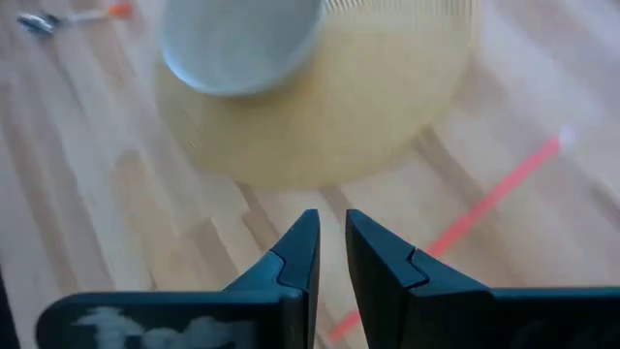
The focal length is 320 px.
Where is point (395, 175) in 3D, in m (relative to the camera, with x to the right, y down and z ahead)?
(0.082, 0.003, 0.294)

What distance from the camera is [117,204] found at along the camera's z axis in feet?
1.193

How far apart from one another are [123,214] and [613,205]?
1.531 ft

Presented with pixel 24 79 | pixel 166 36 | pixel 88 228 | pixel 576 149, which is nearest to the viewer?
pixel 576 149

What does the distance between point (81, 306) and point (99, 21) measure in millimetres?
527

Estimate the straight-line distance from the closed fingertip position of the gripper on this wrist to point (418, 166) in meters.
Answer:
0.205

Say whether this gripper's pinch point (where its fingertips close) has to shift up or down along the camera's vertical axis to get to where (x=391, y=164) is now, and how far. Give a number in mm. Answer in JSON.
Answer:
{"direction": "up", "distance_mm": 27}

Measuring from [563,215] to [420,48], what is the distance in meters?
0.192

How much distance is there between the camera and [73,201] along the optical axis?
0.380 metres

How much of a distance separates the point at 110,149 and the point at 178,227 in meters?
0.140

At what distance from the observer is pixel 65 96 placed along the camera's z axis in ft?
1.374

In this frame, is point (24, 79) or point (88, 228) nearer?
point (88, 228)

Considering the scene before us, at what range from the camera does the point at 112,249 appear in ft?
1.159

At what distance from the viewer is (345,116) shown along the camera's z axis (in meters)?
0.315

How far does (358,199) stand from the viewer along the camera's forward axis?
11.73 inches

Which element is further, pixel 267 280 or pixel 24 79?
pixel 24 79

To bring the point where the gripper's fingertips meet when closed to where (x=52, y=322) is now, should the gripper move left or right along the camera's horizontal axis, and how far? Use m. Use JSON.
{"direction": "left", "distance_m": 0.038}

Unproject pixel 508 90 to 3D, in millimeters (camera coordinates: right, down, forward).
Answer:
(181, -75, 284)

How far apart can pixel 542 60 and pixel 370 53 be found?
0.155m

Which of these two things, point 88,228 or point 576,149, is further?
point 88,228

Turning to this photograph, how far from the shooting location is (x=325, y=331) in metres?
0.282

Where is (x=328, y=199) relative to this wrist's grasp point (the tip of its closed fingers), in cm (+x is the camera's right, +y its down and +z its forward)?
(1.0, 0.7, 19.6)

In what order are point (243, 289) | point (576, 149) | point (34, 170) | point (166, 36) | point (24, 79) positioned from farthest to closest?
point (24, 79) > point (34, 170) > point (166, 36) > point (576, 149) > point (243, 289)

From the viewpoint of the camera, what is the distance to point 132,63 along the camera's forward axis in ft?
1.316

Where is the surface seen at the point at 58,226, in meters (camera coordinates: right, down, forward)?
(-0.302, 0.065, 0.378)

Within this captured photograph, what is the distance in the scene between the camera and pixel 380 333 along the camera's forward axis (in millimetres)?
75

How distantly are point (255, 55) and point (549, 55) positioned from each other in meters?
0.287
